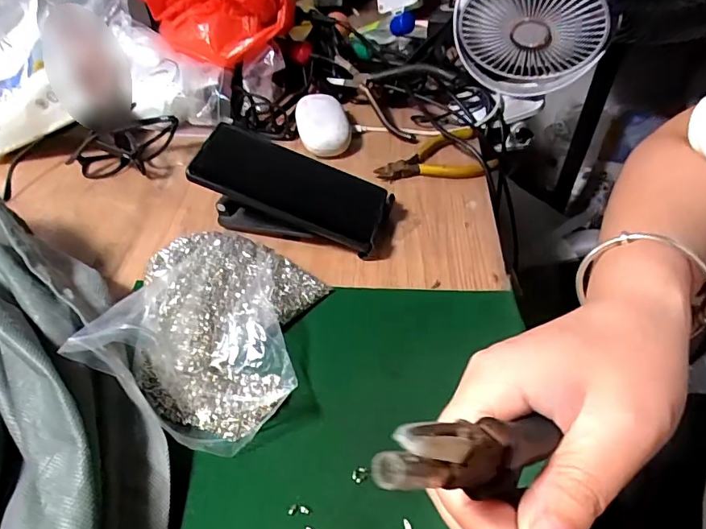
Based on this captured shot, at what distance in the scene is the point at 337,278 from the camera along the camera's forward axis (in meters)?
0.40

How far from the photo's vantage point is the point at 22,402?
26.8cm

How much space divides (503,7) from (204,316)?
1.370ft

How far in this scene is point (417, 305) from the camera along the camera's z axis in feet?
1.23

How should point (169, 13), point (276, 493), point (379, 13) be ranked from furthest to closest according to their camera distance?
point (379, 13) > point (169, 13) > point (276, 493)

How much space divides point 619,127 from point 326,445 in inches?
49.63

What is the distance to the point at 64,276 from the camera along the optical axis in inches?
13.55

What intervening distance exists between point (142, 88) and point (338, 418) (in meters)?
0.44

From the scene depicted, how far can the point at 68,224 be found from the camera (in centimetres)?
45.7

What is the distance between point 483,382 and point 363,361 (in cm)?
18.3

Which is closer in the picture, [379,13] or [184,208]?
[184,208]

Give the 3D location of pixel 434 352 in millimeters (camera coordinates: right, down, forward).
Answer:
(58, 63, 342)

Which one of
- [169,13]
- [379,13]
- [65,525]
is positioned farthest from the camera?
[379,13]

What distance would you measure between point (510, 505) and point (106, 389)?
24.8 cm

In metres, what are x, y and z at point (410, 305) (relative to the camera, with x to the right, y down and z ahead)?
(0.045, 0.032, 0.376)

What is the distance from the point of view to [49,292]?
311 mm

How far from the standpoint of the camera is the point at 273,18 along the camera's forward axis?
56.5 cm

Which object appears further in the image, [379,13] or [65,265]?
[379,13]

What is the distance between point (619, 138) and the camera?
4.155 ft

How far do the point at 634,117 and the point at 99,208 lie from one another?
1222mm

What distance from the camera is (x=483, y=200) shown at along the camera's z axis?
1.507 ft

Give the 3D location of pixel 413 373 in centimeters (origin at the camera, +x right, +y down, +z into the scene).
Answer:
(4.2, 7.6, 33.3)

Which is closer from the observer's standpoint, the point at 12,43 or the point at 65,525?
the point at 65,525
